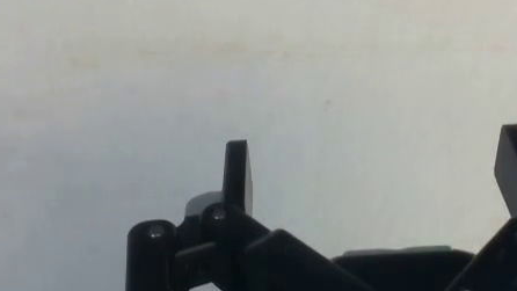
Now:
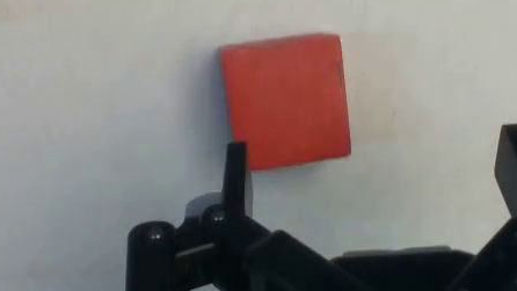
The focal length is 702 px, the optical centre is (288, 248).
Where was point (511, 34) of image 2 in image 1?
out of view
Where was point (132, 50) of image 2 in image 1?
out of view
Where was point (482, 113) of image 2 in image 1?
out of view
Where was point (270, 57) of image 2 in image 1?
out of view
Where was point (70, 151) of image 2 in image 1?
out of view
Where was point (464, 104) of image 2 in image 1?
out of view
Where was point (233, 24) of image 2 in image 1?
out of view
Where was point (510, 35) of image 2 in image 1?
out of view
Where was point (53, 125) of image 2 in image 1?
out of view
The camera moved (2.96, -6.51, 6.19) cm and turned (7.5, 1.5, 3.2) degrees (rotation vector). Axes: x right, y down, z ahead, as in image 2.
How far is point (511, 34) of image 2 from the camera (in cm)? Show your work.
Match in image 1: out of view, so can't triangulate
Depth ≈ 34.1 cm
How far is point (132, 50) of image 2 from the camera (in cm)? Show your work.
Match in image 1: out of view, so can't triangulate
Depth ≈ 32.2 cm
